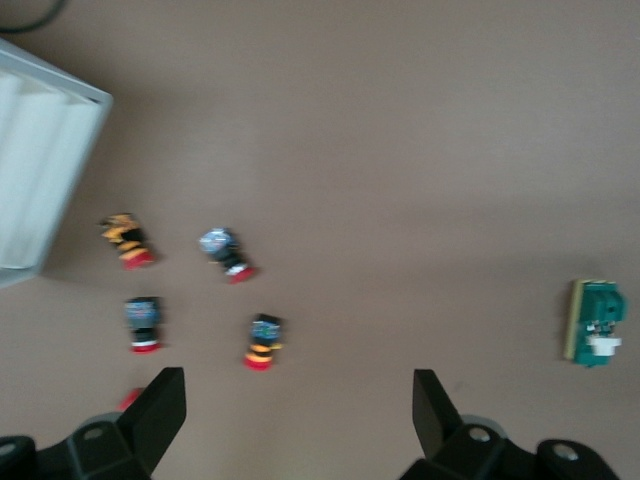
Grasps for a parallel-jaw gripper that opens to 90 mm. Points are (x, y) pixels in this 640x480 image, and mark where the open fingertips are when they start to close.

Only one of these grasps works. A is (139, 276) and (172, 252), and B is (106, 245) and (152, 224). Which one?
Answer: B

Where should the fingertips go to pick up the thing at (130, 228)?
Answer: [[114, 249], [148, 222]]

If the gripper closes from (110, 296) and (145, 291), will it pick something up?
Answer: No

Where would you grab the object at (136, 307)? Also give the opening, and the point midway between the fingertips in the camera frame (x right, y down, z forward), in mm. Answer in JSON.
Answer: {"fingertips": [[123, 306], [168, 336]], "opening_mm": 78, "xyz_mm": [-259, 113, 565]}

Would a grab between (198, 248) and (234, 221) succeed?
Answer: Yes

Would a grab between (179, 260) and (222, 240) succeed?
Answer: No

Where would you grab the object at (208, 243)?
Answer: [[213, 263], [244, 244]]

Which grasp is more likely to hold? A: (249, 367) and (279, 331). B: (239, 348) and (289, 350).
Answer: B

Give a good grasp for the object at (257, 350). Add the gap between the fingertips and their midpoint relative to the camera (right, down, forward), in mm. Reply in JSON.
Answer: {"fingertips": [[247, 336], [286, 344]], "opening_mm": 58, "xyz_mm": [-82, 141, 568]}

